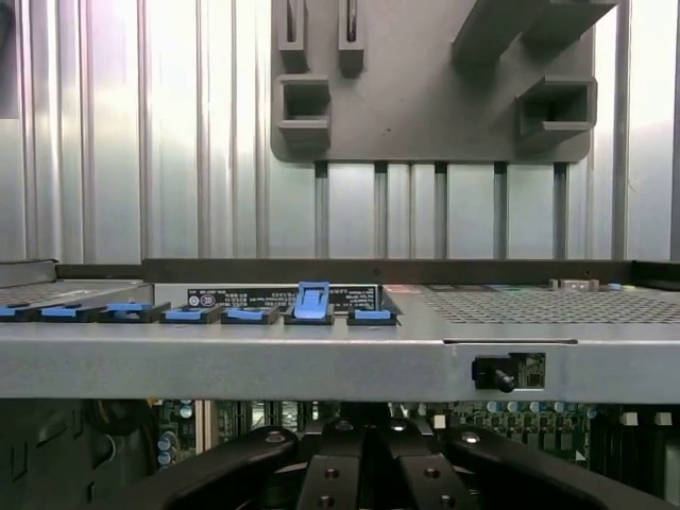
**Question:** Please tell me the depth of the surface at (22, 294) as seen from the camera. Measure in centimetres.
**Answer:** 20.5 cm

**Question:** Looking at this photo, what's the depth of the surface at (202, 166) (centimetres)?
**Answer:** 27.8 cm

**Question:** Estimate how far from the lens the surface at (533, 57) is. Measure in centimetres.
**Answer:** 26.8 cm

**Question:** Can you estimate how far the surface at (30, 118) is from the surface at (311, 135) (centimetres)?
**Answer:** 19.5 cm

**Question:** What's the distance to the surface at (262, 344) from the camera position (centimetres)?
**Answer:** 11.2 cm

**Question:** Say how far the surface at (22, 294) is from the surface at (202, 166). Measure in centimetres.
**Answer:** 12.7 cm

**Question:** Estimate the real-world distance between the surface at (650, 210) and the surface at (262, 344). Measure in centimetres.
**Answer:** 28.7 cm

